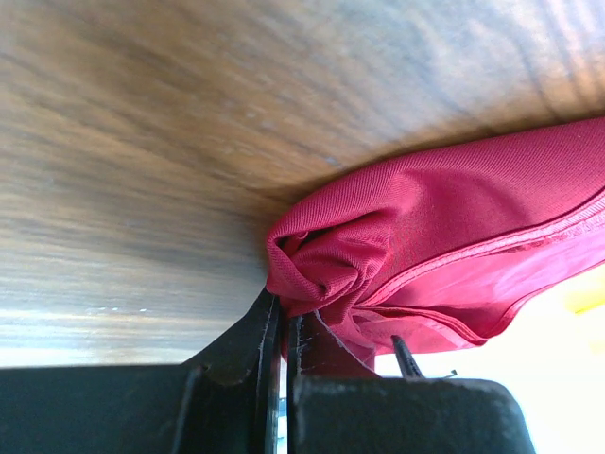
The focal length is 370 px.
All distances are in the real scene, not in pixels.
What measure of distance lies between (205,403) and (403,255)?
12.2cm

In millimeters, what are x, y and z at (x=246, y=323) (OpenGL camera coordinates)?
(-17, -25, -99)

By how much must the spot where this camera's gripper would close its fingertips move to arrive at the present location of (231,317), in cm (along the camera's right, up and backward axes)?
(-2.8, -1.7, -2.5)

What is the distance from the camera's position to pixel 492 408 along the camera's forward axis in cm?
3.1

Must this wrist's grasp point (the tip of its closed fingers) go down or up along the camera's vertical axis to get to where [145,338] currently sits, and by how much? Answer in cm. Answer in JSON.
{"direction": "down", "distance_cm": 2.5}

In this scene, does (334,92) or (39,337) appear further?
(39,337)

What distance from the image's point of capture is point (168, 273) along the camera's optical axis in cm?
12.4

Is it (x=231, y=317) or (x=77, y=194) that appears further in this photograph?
(x=231, y=317)

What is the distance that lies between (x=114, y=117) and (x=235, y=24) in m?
0.03

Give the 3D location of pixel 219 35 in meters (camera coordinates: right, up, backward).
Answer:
(-0.015, 0.032, -0.061)

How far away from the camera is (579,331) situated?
494mm

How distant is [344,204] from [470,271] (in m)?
0.12

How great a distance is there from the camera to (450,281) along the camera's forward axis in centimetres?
19.5

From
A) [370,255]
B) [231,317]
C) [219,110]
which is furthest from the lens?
[231,317]

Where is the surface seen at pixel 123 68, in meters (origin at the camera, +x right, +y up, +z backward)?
(-0.031, 0.027, -0.061)

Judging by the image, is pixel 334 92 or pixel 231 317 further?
pixel 231 317

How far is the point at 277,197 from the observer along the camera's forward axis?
103 mm

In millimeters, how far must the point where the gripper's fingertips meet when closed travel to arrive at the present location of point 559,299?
362

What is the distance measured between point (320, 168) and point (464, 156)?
40 millimetres

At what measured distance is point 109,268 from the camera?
0.367 feet

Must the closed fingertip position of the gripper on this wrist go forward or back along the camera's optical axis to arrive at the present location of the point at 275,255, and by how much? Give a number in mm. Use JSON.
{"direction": "back", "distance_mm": 38}

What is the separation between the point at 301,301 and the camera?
0.12m

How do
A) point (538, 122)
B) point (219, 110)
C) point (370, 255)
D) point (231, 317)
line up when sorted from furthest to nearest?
point (231, 317) → point (370, 255) → point (538, 122) → point (219, 110)

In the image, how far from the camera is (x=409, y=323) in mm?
219

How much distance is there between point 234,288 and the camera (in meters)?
0.15

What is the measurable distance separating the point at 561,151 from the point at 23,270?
0.519 ft

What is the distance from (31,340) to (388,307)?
0.511 ft
